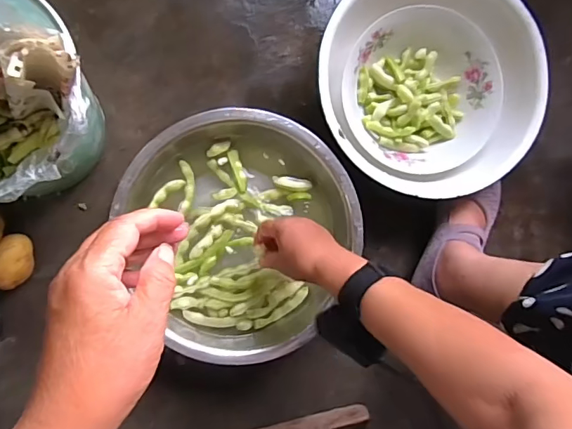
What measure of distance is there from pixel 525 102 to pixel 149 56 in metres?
0.507

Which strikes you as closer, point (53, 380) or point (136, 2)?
point (53, 380)

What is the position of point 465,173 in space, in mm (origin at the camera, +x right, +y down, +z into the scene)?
(237, -55, 640)

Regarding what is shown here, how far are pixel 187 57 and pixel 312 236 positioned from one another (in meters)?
0.330

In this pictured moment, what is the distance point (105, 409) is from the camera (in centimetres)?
20.9

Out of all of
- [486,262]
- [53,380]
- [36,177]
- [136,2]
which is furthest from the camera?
[136,2]

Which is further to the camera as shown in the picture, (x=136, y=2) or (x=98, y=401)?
(x=136, y=2)

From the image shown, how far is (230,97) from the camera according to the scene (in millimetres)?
654

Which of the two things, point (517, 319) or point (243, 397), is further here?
point (243, 397)

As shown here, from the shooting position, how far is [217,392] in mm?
637

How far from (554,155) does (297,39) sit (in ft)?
1.407

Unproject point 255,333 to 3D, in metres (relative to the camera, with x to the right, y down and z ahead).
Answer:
(-0.042, 0.155, 0.605)

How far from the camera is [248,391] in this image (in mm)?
642

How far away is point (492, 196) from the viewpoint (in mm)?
680

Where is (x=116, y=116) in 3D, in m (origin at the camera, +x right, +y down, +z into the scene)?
(-0.233, -0.134, 0.625)

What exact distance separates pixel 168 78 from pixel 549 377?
21.72 inches

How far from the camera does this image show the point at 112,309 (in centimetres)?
22.2

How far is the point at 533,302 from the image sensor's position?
0.438 meters

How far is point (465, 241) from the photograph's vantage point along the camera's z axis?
62.0cm

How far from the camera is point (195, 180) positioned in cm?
60.8

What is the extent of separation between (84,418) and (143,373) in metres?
0.031

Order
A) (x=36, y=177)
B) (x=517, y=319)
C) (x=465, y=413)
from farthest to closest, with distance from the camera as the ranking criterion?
(x=517, y=319), (x=36, y=177), (x=465, y=413)

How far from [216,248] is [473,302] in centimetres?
31.7
